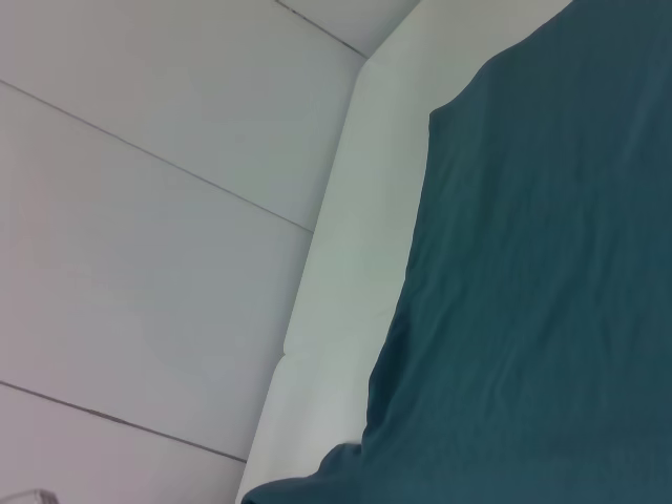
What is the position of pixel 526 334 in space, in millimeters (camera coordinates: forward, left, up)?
(484, -139, -60)

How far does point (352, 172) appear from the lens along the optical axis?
1.00 meters

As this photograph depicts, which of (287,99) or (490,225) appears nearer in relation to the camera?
(490,225)

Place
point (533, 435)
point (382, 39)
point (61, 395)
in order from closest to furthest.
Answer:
point (533, 435) → point (61, 395) → point (382, 39)

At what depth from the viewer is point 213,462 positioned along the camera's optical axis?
902 millimetres

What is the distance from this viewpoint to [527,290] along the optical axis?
504 millimetres

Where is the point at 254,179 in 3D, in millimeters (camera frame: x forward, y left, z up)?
(1027, 142, 123)

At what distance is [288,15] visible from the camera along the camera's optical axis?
44.44 inches

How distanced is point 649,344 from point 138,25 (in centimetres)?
89.7

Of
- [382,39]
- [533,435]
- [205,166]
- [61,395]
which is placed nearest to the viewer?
[533,435]

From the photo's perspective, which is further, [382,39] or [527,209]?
[382,39]

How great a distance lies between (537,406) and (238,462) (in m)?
0.59

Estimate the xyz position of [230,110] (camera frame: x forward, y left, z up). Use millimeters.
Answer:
(1037, 182, 235)

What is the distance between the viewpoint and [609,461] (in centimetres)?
37.6

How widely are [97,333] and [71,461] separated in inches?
6.51

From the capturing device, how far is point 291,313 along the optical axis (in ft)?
3.28

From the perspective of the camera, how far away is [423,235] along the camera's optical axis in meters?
0.70

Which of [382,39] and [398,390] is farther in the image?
[382,39]

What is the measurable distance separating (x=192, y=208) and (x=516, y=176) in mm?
546

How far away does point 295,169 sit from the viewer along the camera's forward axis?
3.495 ft

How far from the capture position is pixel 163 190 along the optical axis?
0.96m

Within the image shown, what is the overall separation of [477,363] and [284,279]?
0.53 metres

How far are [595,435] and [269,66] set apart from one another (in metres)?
0.86
